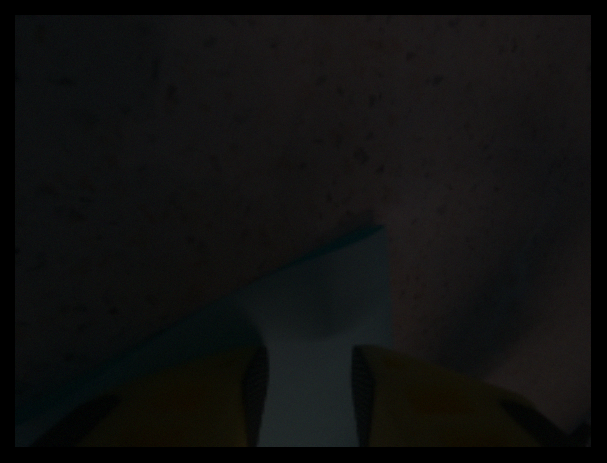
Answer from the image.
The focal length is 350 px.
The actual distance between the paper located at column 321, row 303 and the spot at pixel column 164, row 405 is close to 5 cm.
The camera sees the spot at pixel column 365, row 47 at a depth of 7 cm.
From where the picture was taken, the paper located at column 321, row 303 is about 10 cm away.
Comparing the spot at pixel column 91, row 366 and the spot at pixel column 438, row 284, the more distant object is the spot at pixel column 438, row 284.
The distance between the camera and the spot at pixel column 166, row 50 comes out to 6 cm.
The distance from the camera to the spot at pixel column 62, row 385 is 7 cm.
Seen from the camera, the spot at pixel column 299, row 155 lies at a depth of 8 cm.
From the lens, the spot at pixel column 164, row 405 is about 6 cm away.
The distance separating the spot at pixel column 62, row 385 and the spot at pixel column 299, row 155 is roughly 7 cm.
